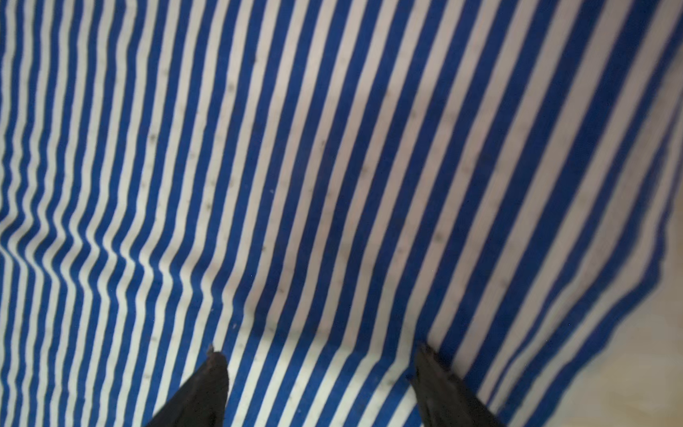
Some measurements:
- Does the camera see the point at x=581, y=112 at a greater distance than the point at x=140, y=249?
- No
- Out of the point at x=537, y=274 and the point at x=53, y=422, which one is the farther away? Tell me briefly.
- That's the point at x=53, y=422.
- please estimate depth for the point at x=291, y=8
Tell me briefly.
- I'd say 0.087 m.
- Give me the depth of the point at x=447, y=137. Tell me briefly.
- Somewhere near 0.088 m.
